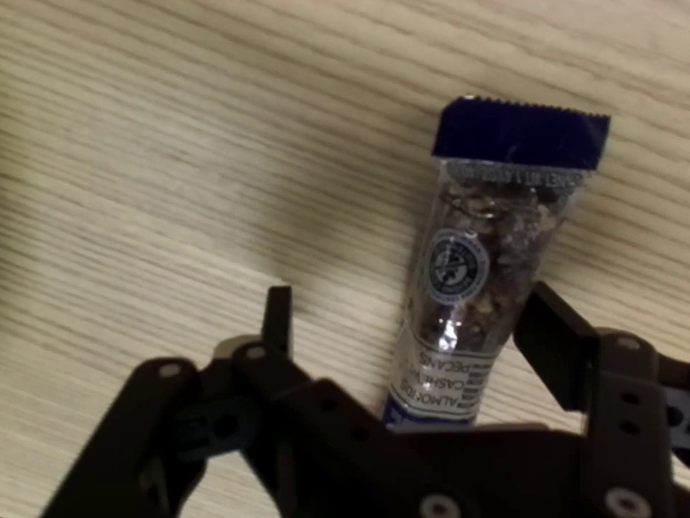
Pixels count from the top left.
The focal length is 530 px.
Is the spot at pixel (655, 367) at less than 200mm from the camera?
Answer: yes
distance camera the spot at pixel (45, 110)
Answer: The distance from the camera to the spot at pixel (45, 110) is 155mm.
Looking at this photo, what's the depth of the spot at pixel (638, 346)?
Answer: The spot at pixel (638, 346) lies at roughly 124mm from the camera.
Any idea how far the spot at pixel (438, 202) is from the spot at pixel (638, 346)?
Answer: The estimated distance from the spot at pixel (638, 346) to the spot at pixel (438, 202) is 56mm.
